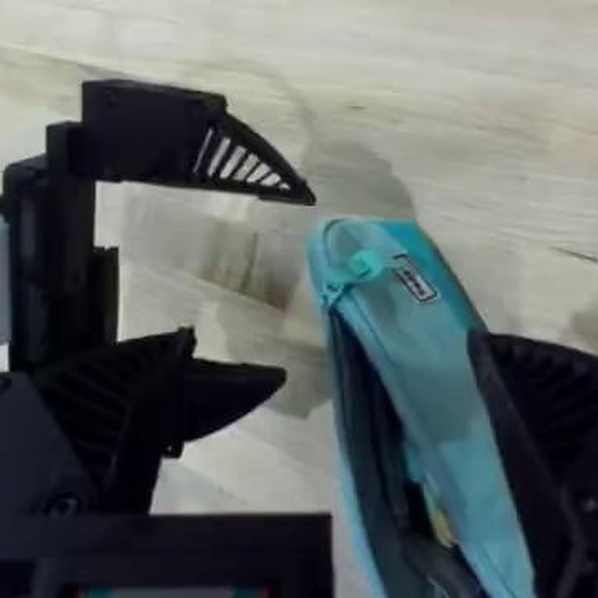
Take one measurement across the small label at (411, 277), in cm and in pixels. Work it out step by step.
Actual size ≈ 3.2 cm
Edge pixels: (393, 257), (431, 301)
Size in the image = √((431 − 393)² + (301 − 257)²) = 58 px
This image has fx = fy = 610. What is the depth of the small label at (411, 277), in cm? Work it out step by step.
Depth = focal length × actual size / size in the image = 610 × 3.2 / 58 = 33.7 cm
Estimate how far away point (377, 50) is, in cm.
40.3
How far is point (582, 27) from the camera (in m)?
0.35
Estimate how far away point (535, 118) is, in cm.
35.5
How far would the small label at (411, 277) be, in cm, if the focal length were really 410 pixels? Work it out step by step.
Depth = focal length × actual size / size in the image = 410 × 3.2 / 58 = 22.6 cm
